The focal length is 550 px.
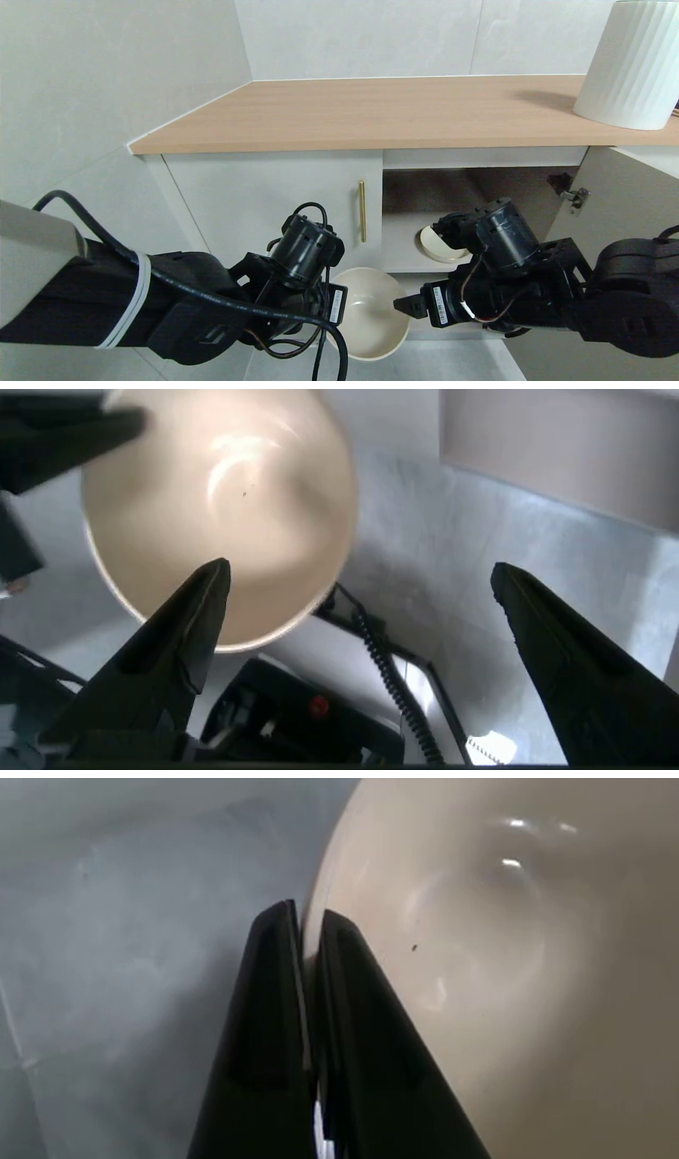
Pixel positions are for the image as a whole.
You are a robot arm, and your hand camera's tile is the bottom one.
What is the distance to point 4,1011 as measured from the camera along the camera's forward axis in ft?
2.059

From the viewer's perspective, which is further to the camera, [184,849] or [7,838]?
[184,849]

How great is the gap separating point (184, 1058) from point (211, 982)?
102 mm

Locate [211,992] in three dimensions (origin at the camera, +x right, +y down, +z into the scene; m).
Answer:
(-0.160, 0.031, 0.680)

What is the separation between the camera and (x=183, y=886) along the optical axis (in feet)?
2.172

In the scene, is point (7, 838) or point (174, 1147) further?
point (174, 1147)

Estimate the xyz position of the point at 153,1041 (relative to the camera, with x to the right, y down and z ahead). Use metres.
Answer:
(-0.233, 0.092, 0.671)

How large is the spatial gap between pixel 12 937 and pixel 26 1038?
12.6 centimetres

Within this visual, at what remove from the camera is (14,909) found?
622 mm

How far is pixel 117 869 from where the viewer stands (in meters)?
0.644

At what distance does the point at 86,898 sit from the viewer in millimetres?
639

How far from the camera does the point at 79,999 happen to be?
0.647 meters

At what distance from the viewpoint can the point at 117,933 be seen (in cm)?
65.0

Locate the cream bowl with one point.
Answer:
(569, 962)

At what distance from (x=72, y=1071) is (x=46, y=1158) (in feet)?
0.384

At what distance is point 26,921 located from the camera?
2.055 ft

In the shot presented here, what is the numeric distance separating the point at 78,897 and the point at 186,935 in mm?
139

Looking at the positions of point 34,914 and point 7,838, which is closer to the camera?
point 7,838
